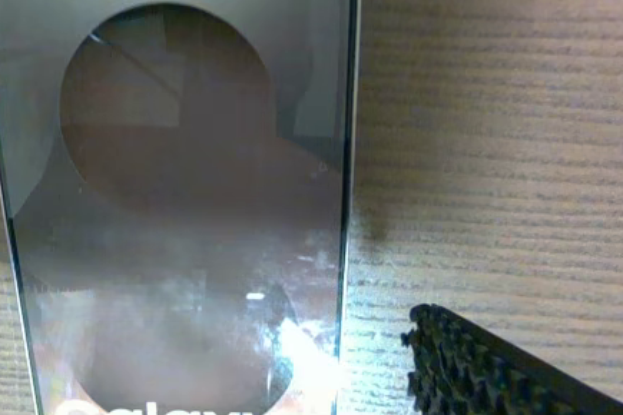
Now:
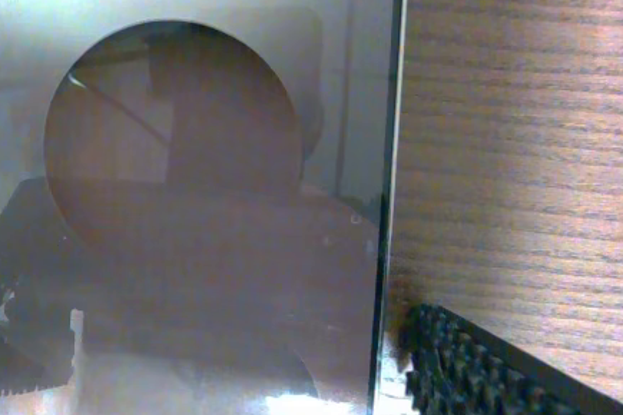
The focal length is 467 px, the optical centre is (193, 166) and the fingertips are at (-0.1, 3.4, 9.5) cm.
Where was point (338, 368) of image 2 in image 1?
[312, 291]
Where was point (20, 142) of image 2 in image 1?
[38, 110]
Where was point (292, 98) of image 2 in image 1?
[266, 65]
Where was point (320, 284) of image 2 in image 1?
[296, 222]
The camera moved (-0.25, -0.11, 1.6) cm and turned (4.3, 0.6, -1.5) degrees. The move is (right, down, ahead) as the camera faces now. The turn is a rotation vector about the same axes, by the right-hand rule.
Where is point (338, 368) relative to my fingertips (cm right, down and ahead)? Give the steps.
Match in image 1: (312, 291)
Lens distortion: small
With the camera's turn undone = (312, 291) rotated by (-4.3, -0.6, 1.5) degrees = (306, 332)
Shift in y = 332 - 368 = -36 px
Pixels from centre = 332 - 166 = 166 px
Depth = (focal length * move down - pixels from centre * move ahead) / shift = (467 * (-0.11) - 166 * 1.6) / (-36) = (-51.37 - 265.6) / (-36) = -316.97 / (-36) = 8.8 cm
Right of the camera = (x - centre x) * depth / focal length = (338 - 193) * 8.8 / 467 = 2.7 cm
Down from the camera = (y - centre y) * depth / focal length = (368 - 166) * 8.8 / 467 = 3.8 cm
From the fingertips = (right, down, depth) - fingertips = (2.7, 3.8, 8.8) - (-0.1, 3.4, 9.5) = (2.8, 0.4, -0.7) cm
If I closed now, would that point be between the fingertips? maybe
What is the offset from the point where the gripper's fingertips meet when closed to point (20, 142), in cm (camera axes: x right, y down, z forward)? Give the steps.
Match in image 1: (38, 110)
Lens distortion: small
With the camera's turn undone = (38, 110) rotated by (-4.3, -0.6, 1.5) degrees = (35, 141)
Shift in x = 35 - 20 = 15 px
Pixels from centre = 35 - 193 = -158 px
Depth = (focal length * move right - pixels from centre * move ahead) / shift = (467 * (-0.25) - (-158) * 1.6) / 15 = (-116.75 - (-252.8)) / 15 = 136.05 / 15 = 9.1 cm
Right of the camera = (x - centre x) * depth / focal length = (20 - 193) * 9.1 / 467 = -3.4 cm
Down from the camera = (y - centre y) * depth / focal length = (142 - 166) * 9.1 / 467 = -0.5 cm
From the fingertips = (right, down, depth) - fingertips = (-3.4, -0.5, 9.1) - (-0.1, 3.4, 9.5) = (-3.3, -3.9, -0.4) cm
If I closed now, would that point be between the fingertips? no
